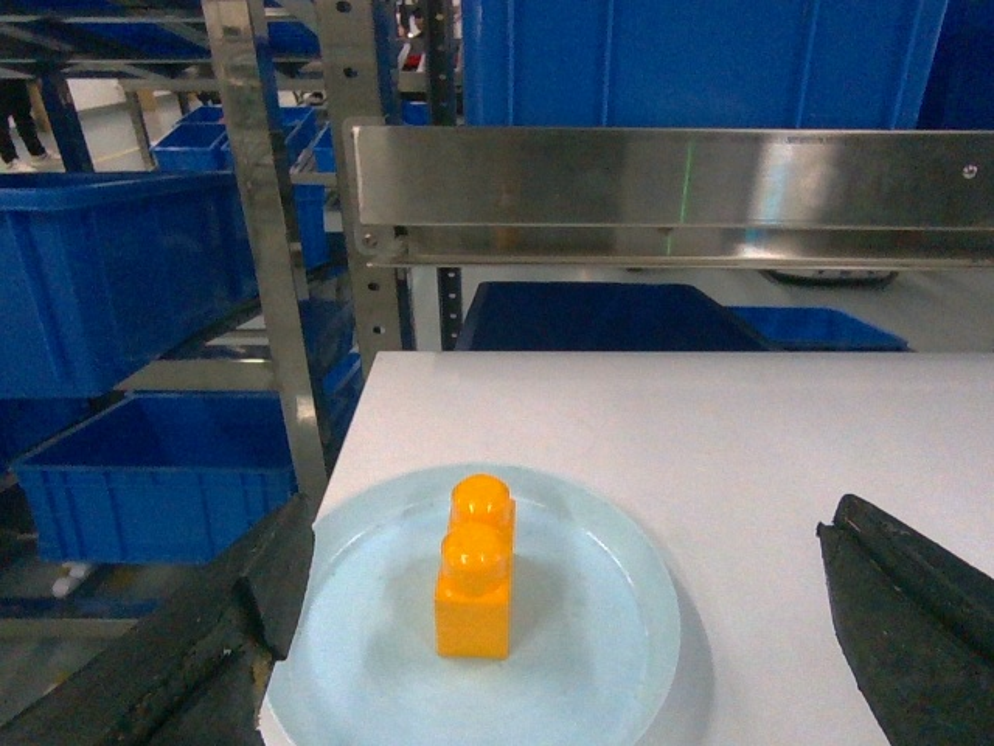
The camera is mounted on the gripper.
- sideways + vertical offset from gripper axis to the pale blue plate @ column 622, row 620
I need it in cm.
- Right by 4.4 centimeters / down by 16.9 centimeters
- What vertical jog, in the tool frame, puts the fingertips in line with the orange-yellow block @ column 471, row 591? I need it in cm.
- Down by 12.8 centimeters
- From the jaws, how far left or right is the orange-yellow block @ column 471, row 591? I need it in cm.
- Left by 2.3 centimeters
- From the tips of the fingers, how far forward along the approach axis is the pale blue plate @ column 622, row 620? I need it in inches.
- About 4.6 inches
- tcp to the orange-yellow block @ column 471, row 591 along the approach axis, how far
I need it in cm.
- About 9.9 centimeters
